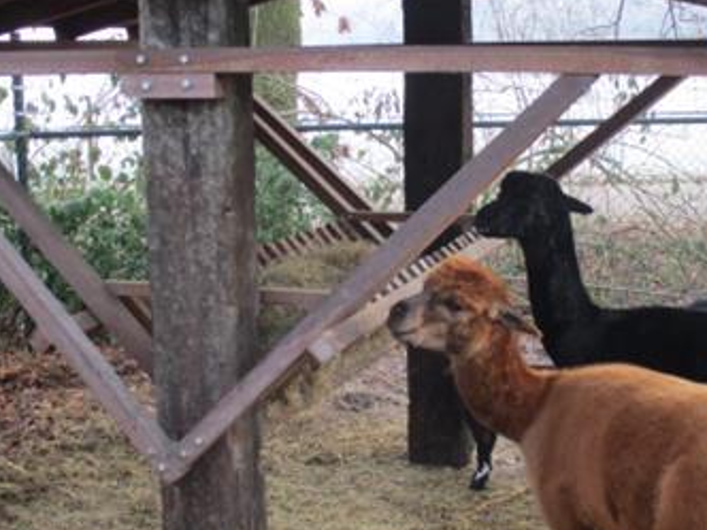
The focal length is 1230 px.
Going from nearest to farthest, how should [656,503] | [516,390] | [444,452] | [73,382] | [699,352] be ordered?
[656,503]
[516,390]
[699,352]
[444,452]
[73,382]

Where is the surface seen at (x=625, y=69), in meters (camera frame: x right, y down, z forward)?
(0.78, -0.56, 3.50)

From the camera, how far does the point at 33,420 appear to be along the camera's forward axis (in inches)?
316

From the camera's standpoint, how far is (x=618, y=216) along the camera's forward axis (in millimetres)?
11923

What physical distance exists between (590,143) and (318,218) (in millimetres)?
4753

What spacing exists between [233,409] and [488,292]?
1.05 m

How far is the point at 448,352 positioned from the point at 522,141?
113cm

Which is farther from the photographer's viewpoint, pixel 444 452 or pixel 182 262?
pixel 444 452

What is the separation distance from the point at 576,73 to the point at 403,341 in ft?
4.32

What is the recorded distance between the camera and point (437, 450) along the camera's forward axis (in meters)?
7.00

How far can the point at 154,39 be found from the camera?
4.13 meters

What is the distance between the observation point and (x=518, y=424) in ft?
14.7

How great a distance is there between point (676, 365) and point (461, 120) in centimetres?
188

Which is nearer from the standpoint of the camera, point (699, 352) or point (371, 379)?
point (699, 352)

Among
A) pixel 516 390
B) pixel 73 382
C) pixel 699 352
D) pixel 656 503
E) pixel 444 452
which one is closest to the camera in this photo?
pixel 656 503

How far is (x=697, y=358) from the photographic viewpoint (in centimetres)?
545

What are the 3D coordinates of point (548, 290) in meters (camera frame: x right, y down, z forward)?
(0.95, 0.12, 5.95)

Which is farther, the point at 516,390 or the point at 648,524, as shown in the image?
the point at 516,390

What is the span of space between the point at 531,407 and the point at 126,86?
1.83 meters

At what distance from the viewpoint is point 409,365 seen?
277 inches

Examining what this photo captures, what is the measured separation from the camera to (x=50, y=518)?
634 cm

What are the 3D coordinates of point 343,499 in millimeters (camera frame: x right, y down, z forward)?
(-51, 1253, 6557)

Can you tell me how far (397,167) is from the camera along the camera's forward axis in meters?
12.0
